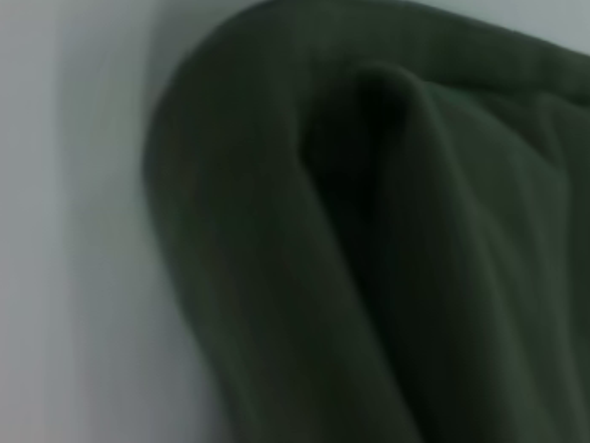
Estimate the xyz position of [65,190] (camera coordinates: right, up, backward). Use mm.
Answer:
(-46, 6, -206)

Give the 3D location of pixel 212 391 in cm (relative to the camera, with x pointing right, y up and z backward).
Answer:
(-1.8, -3.7, -22.5)

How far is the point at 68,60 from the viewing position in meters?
0.207

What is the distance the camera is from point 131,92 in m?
0.215

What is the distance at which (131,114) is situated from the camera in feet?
0.706

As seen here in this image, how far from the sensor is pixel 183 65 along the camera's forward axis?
0.729ft

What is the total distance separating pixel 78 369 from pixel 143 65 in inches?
2.52

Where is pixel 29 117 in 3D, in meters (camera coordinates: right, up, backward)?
(-0.052, 0.020, -0.202)

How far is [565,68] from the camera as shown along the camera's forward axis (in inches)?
11.44

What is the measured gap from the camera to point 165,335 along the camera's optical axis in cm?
21.8

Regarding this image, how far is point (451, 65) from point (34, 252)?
11.8 cm

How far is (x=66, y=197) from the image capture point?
0.677 ft

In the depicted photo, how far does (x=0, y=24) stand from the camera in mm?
200

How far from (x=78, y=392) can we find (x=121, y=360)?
0.035ft

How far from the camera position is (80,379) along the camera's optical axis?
20.7 cm
